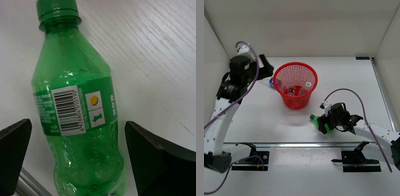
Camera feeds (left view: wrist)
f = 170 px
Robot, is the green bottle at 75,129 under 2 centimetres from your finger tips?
no
